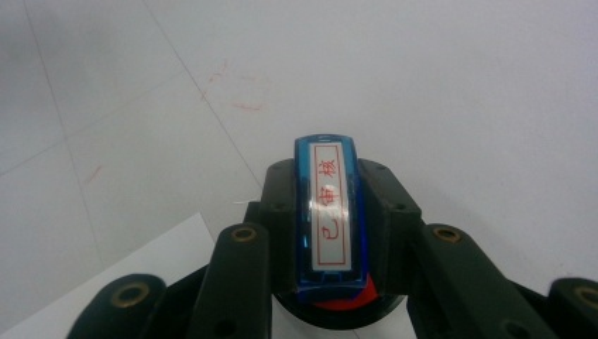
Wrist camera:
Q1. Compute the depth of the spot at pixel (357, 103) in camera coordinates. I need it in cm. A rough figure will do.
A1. 18cm

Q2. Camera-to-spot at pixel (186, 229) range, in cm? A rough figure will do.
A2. 16cm

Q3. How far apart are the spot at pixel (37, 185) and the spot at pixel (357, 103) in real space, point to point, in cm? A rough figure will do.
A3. 20cm

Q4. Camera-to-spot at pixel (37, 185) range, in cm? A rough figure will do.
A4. 19cm

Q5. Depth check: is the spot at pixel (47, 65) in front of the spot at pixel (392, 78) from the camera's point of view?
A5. Nope

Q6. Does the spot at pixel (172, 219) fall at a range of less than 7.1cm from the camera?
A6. Nope

